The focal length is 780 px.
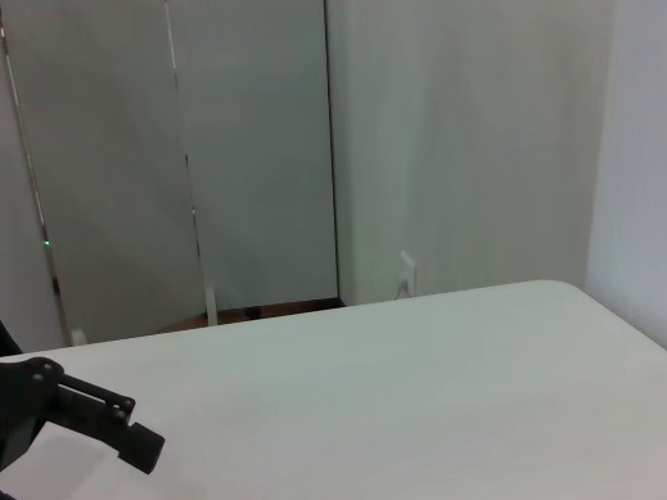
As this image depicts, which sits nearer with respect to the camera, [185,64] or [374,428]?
[374,428]

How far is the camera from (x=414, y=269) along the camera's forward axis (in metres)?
1.28

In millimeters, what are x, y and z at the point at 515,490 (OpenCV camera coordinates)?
(106, 140, 450)

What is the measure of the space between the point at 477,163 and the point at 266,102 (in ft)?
2.82

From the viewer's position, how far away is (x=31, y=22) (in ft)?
5.09

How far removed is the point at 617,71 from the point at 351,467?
40.2 cm

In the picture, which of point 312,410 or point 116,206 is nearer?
point 312,410

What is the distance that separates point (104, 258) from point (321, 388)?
1.28 m

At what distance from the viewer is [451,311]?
2.210ft

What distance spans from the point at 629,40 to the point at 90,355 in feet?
1.63

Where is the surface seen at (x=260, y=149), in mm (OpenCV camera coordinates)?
(-166, -227, 1776)

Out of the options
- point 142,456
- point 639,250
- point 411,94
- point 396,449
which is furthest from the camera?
point 411,94

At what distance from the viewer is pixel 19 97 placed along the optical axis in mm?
1598

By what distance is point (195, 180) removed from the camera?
5.771 feet

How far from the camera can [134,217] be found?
173.0cm

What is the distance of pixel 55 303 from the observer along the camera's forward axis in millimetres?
1765

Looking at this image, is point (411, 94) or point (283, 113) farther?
point (283, 113)

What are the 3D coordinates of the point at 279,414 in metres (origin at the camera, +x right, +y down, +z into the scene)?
(-0.037, 0.112, 0.528)

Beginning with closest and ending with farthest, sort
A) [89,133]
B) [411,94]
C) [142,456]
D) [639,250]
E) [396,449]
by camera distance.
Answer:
[142,456] < [396,449] < [639,250] < [411,94] < [89,133]

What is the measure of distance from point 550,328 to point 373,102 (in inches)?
33.43

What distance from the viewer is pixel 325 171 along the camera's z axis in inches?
71.70

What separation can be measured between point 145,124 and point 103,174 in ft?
0.46

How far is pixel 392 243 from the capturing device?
138.1 centimetres
